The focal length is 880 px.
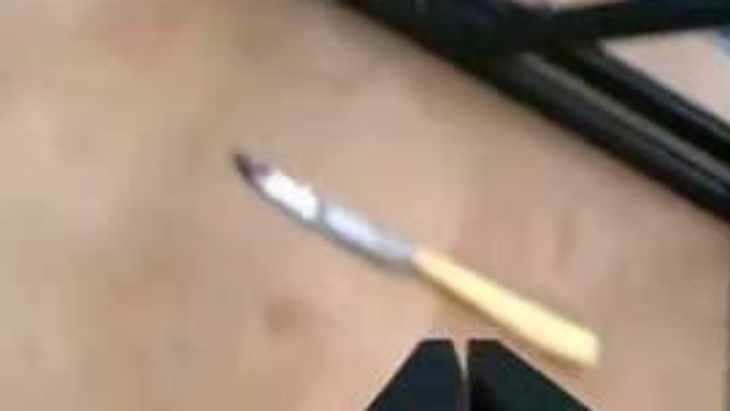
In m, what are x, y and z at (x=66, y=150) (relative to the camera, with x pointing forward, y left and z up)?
(0.417, 0.142, 0.026)

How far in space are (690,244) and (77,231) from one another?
0.380 m

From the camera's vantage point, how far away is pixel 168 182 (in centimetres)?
43.0

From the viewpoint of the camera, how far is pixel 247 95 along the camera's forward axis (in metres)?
0.479

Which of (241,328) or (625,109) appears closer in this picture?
(241,328)

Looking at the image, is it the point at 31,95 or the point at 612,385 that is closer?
the point at 31,95

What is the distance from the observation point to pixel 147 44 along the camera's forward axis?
1.541ft

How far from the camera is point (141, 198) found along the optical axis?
41.9 cm

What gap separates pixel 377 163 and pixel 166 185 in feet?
0.398

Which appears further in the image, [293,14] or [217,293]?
[293,14]

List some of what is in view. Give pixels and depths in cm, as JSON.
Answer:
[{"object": "yellow-handled knife", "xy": [423, 263], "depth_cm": 45.9}]

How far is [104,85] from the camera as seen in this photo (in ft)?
1.459

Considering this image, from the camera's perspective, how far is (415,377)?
9.3 cm

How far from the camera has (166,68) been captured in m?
0.467

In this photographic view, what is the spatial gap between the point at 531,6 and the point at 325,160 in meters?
0.168

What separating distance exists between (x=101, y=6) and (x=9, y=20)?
4.9cm

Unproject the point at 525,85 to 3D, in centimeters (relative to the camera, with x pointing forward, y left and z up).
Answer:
(56.0, -10.3, 7.7)

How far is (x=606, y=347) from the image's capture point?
1.597 feet
